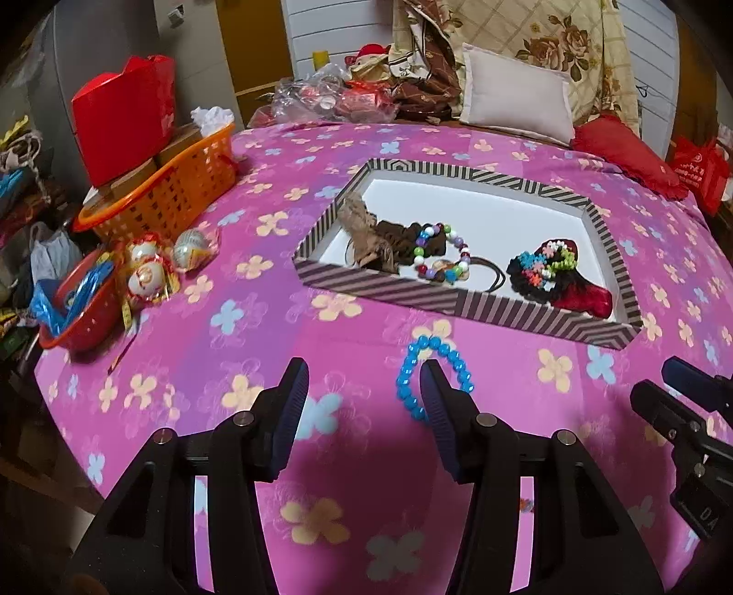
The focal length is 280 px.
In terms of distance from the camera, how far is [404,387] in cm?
18.9

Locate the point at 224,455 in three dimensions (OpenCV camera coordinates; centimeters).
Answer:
(-3.7, 4.1, 6.0)

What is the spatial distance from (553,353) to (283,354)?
22.7 centimetres

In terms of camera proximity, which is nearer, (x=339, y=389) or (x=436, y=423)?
(x=436, y=423)

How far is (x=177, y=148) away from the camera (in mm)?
326

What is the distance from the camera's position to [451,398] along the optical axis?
91 mm

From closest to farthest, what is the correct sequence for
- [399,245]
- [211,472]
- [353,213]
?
[211,472] < [399,245] < [353,213]

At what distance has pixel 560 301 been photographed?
0.213 metres

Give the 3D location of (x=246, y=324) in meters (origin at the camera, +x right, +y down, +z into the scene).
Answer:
(-0.109, 0.023, 0.248)

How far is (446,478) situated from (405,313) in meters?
0.138

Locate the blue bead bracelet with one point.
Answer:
[413, 348]

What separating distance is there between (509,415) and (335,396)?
12.8 centimetres

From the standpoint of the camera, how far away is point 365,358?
215 millimetres

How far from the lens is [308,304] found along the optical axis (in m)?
0.257

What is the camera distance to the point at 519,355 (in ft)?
0.651

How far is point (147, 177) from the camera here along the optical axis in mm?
284

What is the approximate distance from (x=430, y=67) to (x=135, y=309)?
1009 millimetres

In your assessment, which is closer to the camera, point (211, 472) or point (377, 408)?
point (211, 472)
